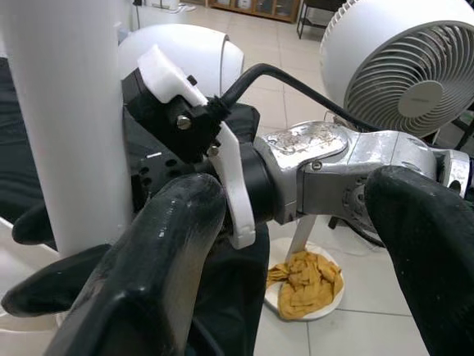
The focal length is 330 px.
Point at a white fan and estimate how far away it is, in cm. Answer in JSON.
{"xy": [410, 69], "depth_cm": 47.6}
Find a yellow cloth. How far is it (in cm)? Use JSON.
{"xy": [307, 278], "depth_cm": 94.7}
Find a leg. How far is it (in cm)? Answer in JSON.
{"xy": [65, 109], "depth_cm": 13.3}
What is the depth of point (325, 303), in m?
0.943
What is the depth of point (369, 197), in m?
0.100
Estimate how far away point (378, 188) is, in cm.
9.3
